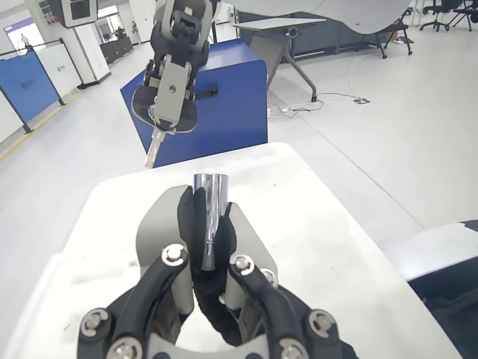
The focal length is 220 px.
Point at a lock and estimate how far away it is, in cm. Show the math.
Location: (210, 197)
Endpoints: (210, 173), (210, 270)
Apparent span = 270 − 173 = 97 px
Real span ≈ 5.1 cm
Depth = focal length × real span ÷ apparent span = 220 × 5.1 ÷ 97 = 11.6 cm
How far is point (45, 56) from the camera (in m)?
4.165
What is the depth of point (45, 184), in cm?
208.0
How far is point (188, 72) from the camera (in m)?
0.181
